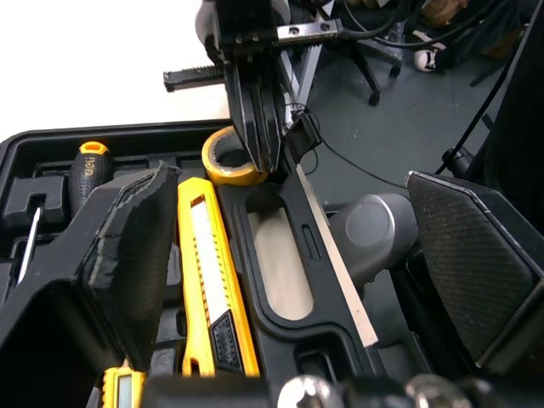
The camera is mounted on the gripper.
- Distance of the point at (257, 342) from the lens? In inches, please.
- 7.0 in
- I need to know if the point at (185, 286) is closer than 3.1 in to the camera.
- no
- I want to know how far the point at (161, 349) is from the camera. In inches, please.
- 6.7 in
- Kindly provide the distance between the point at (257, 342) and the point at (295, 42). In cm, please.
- 19.1 cm
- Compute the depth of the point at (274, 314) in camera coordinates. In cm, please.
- 18.6 cm
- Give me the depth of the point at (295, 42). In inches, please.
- 8.8 in
